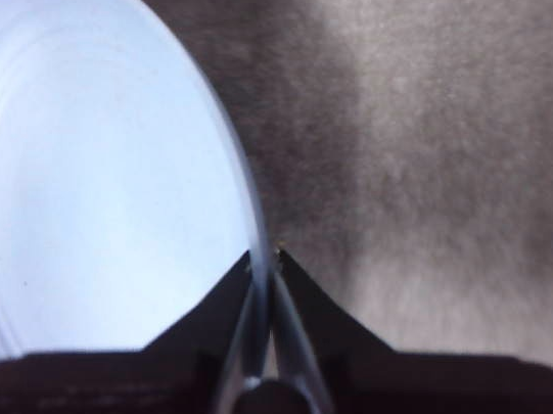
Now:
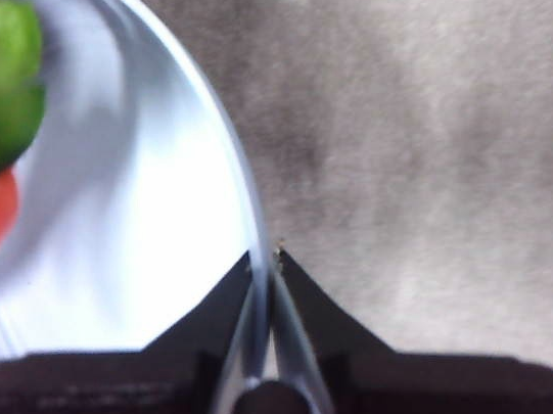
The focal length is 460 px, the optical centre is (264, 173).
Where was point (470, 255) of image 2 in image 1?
hidden
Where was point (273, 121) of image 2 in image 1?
hidden
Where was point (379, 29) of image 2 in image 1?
[330, 83]
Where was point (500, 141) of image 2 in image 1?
[477, 220]
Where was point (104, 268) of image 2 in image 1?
hidden
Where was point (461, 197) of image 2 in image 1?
[436, 286]
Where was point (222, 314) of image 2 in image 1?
on the gripper
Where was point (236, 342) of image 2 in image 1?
on the gripper
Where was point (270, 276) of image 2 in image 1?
on the gripper
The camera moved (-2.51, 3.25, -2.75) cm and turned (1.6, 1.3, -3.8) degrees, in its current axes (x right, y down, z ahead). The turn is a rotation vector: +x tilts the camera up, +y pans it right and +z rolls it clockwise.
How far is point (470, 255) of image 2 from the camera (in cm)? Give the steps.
In image 1: hidden, so can't triangulate
Depth by eye ≈ 16.6 cm
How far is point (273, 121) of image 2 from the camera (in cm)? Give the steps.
In image 1: hidden, so can't triangulate
Depth by eye ≈ 20.2 cm
